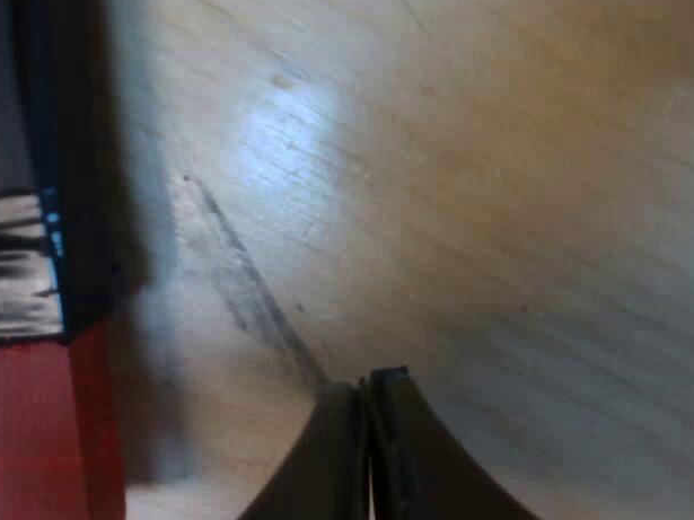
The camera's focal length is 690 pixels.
(1) What's the depth to the surface at (87, 105) (inches)?
Solution: 5.3in.
(2) What's the depth to the surface at (80, 8) (inches)?
Solution: 5.2in.
(3) What's the depth to the surface at (105, 220) (inches)?
Solution: 5.5in.
(4) What's the depth to the surface at (100, 424) (inches)?
Solution: 5.4in.
(5) What's the depth to the surface at (193, 329) (inches)?
Solution: 5.9in.
(6) What's the depth to the surface at (16, 439) (inches)?
Solution: 5.1in.
(7) Work out how far the surface at (357, 153) is from the camera's viewpoint. Answer in inches.
Solution: 5.4in.
